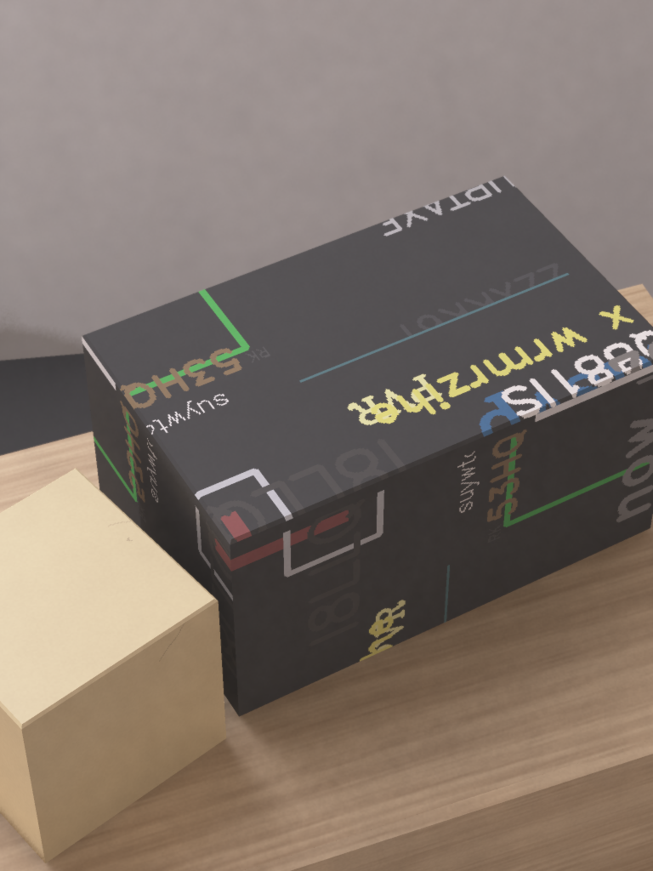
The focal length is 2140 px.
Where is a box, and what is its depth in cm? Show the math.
Location: (379, 432)
Edges: (304, 252), (469, 611)
Apparent size = √((469 - 304)² + (611 - 252)²) = 395 px
True size ≈ 10.3 cm
Distance from the camera = focal length × true size / apparent size = 2140 × 10.3 / 395 = 55.8 cm
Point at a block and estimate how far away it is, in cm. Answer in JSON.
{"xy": [96, 664], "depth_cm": 48.1}
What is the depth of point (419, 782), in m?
0.526
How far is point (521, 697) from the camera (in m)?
0.543
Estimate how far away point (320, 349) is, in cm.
53.3
